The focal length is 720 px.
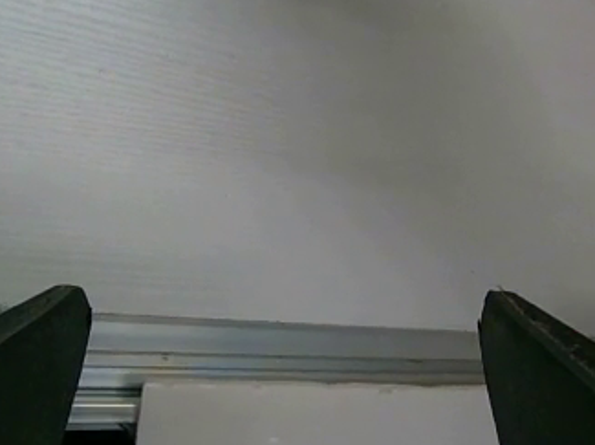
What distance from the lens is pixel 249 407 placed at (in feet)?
1.219

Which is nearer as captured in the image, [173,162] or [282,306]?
[173,162]

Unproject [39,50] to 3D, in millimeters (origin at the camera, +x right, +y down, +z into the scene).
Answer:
(-115, -77, 320)

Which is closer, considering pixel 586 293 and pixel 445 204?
pixel 445 204

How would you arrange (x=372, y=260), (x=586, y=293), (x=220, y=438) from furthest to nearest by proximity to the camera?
1. (x=586, y=293)
2. (x=372, y=260)
3. (x=220, y=438)

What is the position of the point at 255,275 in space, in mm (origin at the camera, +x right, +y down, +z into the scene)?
(-22, 27, 372)

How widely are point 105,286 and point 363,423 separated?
0.163 metres

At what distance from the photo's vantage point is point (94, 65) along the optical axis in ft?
1.081

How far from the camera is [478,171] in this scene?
0.423 meters

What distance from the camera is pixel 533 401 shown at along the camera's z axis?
0.373 feet

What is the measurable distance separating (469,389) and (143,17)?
0.279 metres

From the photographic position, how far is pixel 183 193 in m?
0.353

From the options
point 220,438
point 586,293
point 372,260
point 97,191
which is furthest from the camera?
point 586,293

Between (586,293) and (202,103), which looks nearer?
(202,103)

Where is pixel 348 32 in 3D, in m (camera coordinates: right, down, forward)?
(0.027, -0.101, 0.380)

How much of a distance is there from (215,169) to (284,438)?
0.481ft

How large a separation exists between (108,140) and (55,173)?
28mm

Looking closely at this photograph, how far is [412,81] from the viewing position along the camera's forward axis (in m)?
0.399

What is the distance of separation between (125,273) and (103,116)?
0.075 meters

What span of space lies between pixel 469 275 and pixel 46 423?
0.333 m

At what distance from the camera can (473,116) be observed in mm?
418

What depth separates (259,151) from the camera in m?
0.366

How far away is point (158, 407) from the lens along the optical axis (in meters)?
0.352
